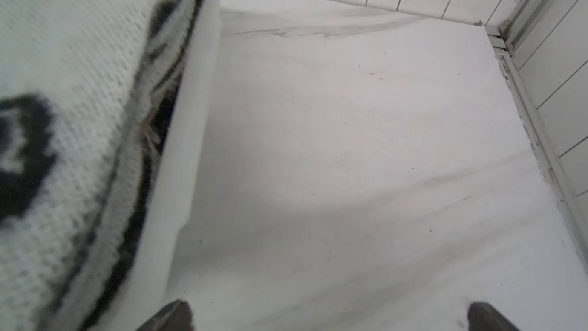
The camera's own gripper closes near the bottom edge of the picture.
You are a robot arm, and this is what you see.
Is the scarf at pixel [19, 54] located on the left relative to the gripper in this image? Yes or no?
Yes
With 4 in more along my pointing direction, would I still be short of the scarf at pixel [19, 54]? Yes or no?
No
